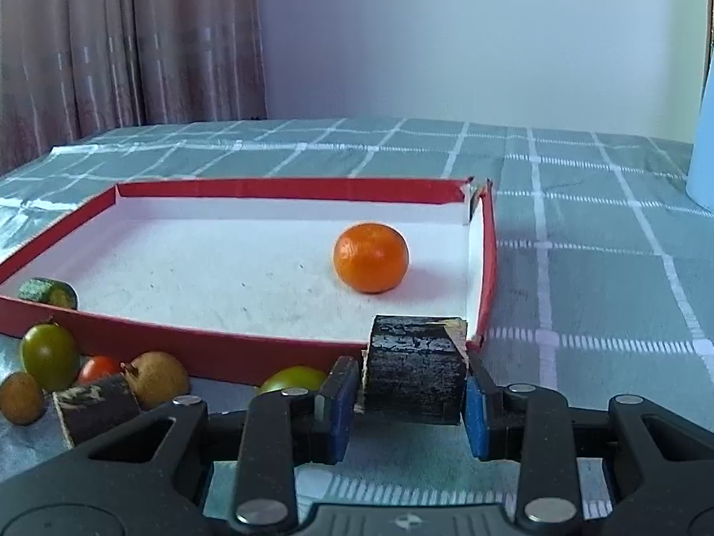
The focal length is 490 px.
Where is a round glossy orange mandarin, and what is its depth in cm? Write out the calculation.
Location: (370, 254)
Endpoints: (333, 258), (408, 258)
Size in the image = 408 - 333 = 75 px
True size: about 4.3 cm
Distance = focal length * true size / size in the image = 490 * 4.3 / 75 = 28.1 cm
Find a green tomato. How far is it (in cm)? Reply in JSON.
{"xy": [49, 350], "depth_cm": 19.8}
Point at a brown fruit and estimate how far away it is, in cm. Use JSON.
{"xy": [20, 397], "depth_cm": 17.5}
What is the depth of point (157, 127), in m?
0.77
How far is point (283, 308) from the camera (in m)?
0.28
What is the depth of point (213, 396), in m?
0.21
